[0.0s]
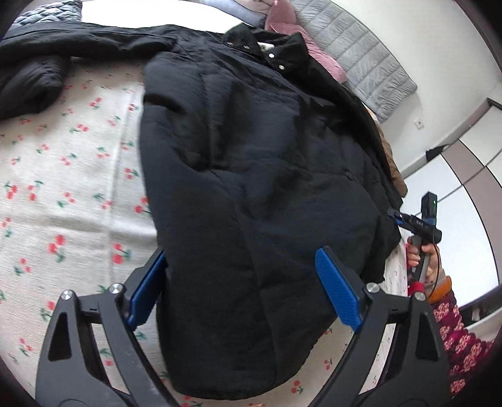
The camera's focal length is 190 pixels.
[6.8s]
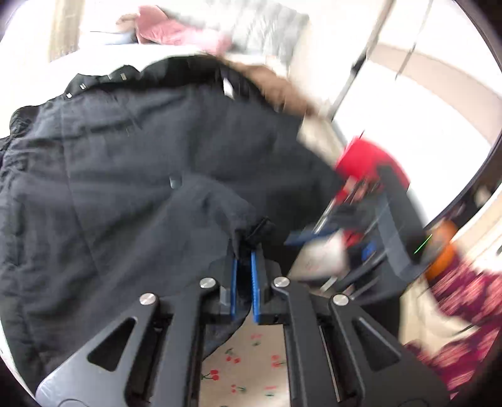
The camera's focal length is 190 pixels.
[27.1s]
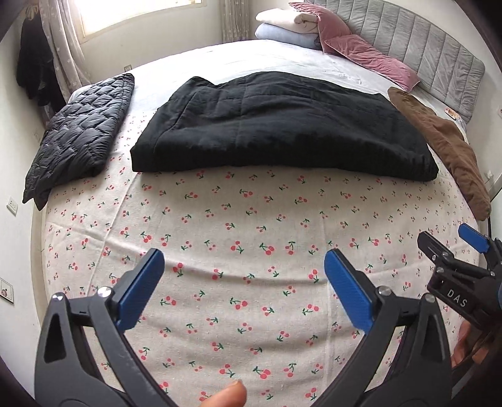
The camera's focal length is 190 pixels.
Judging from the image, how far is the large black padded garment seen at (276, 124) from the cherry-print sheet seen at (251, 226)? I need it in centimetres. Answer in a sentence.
The vector from the large black padded garment seen at (276, 124) to the cherry-print sheet seen at (251, 226) has a length of 16.7 centimeters.
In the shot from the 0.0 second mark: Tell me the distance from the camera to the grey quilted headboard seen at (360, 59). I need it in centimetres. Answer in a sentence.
Seen from the camera, the grey quilted headboard seen at (360, 59) lies at a depth of 113.8 centimeters.
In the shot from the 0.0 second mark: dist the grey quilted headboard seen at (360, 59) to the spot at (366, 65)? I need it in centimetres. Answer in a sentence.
The spot at (366, 65) lies at a distance from the grey quilted headboard seen at (360, 59) of about 7.8 centimeters.
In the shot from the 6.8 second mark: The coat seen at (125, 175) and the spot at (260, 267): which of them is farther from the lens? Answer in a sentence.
From the camera's viewpoint, the farther of the coat seen at (125, 175) and the spot at (260, 267) is the coat seen at (125, 175).
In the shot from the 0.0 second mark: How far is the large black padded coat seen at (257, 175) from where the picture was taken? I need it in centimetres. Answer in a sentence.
In camera coordinates, the large black padded coat seen at (257, 175) has a depth of 14.5 centimeters.
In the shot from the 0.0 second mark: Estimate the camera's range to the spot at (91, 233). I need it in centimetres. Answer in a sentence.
The camera is separated from the spot at (91, 233) by 9.4 centimeters.
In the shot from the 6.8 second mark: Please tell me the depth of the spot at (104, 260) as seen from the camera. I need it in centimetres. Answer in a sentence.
The estimated depth of the spot at (104, 260) from the camera is 16.8 centimeters.
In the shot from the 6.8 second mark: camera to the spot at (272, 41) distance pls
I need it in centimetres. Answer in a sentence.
The spot at (272, 41) has a depth from the camera of 127.5 centimeters.
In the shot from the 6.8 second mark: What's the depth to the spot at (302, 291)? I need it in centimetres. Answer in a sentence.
The z-distance from the camera to the spot at (302, 291) is 7.2 centimeters.
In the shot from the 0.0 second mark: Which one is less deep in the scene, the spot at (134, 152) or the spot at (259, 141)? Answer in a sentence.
Between the spot at (134, 152) and the spot at (259, 141), the lens is nearest to the spot at (134, 152).
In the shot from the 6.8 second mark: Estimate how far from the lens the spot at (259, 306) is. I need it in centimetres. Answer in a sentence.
The spot at (259, 306) has a depth from the camera of 7.0 centimeters.
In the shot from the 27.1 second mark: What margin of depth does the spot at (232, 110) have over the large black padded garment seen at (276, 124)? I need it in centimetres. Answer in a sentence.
Depth-wise, the spot at (232, 110) exceeds the large black padded garment seen at (276, 124) by 5.0 centimeters.
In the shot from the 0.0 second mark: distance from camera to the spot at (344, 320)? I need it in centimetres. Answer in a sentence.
The camera is separated from the spot at (344, 320) by 6.2 centimeters.
